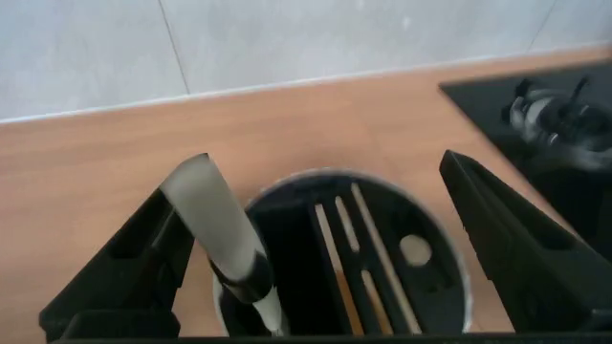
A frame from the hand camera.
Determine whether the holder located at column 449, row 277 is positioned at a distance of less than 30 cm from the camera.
yes
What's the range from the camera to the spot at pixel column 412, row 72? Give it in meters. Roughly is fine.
0.68 m
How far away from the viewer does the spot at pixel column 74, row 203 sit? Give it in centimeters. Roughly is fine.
42 cm
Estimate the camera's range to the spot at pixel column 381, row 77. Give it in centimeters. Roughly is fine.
66 cm
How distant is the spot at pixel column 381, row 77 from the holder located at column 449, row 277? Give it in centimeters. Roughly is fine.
56 cm
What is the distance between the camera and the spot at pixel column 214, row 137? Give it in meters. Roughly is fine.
0.52 m
